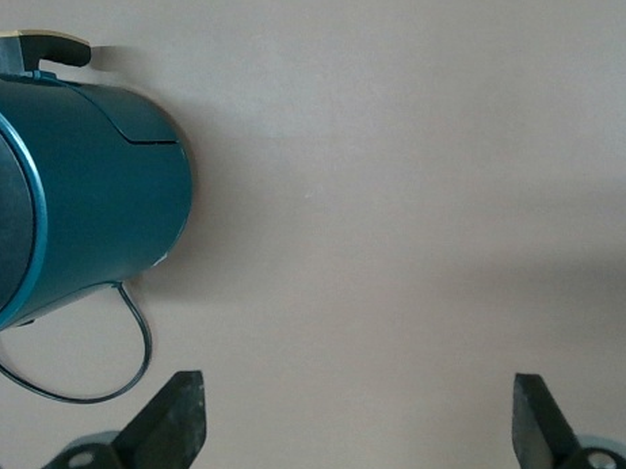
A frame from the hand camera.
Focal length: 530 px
Sideways move to line up with the teal cylinder at (x=56, y=209), please. Use meters. Just the number. Use signs: + is right.
Answer: -0.241
Given the gripper's current pointing direction, how far ahead of the fingertips is the teal cylinder at (x=56, y=209), in meters? Just the number.
Answer: 0.229
